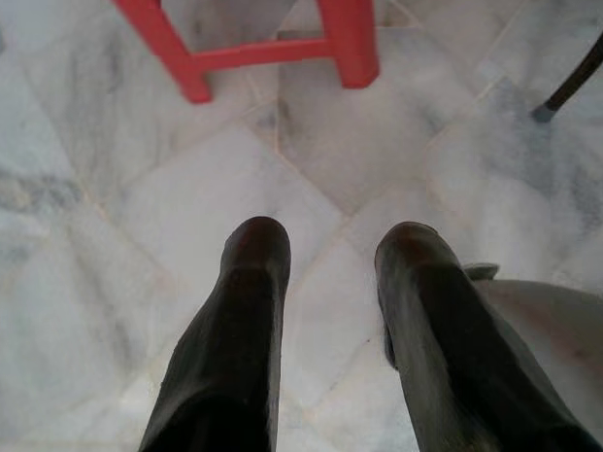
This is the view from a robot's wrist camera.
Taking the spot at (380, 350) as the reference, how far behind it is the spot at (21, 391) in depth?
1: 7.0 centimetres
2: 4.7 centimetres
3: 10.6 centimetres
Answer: 3: 10.6 centimetres
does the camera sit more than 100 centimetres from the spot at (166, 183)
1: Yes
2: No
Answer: 2: No
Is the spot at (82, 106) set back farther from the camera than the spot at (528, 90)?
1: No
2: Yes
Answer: 2: Yes
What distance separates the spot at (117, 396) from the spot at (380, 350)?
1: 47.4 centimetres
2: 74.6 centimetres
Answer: 1: 47.4 centimetres
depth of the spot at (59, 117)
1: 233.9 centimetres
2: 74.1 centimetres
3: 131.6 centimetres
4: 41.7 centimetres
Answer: 2: 74.1 centimetres
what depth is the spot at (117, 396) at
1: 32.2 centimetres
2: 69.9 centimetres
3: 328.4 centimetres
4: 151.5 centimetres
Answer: 2: 69.9 centimetres
